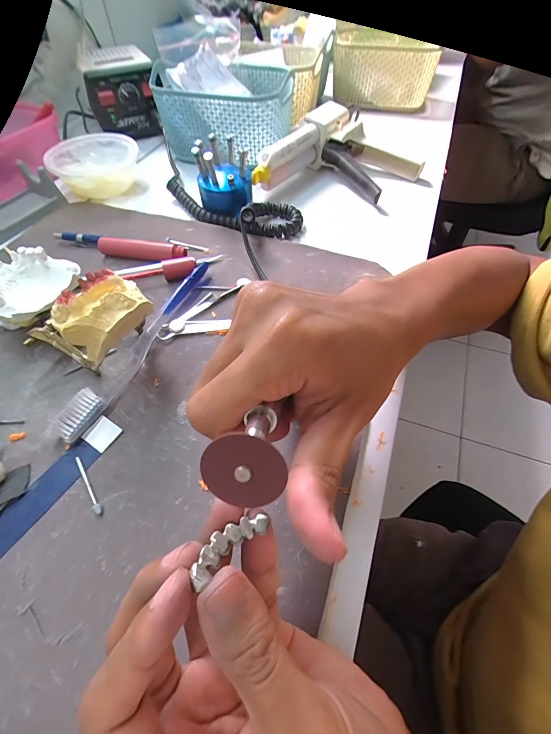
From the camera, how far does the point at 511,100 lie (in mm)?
814

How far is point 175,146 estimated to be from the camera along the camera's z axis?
453 millimetres

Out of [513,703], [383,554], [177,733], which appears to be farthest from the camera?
[383,554]

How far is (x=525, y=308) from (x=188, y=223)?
13.38 inches

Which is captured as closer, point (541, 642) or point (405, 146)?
point (541, 642)

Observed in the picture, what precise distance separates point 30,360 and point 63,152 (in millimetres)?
287

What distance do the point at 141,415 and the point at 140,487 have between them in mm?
51

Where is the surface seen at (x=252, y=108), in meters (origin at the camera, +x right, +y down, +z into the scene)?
(-0.026, -0.292, 0.389)

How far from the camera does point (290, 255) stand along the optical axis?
34.9cm

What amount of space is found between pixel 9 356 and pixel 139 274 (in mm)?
125

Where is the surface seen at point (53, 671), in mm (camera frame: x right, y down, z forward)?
(-106, 145, 164)

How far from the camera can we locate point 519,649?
26.0cm

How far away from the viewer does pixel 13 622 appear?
6.87 inches

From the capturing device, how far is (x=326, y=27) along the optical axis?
0.520 metres

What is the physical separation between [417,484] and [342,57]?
38.09 inches

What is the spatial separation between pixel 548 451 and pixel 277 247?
106.5cm

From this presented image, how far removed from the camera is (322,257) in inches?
13.56

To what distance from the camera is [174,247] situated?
33.0 centimetres

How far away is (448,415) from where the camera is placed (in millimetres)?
1036

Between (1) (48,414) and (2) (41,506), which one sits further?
(1) (48,414)

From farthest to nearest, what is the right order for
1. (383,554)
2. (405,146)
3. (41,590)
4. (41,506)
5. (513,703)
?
(405,146)
(383,554)
(513,703)
(41,506)
(41,590)

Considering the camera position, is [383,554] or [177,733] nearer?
[177,733]

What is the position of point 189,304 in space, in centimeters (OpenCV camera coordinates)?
(-7.6, -5.6, 30.6)
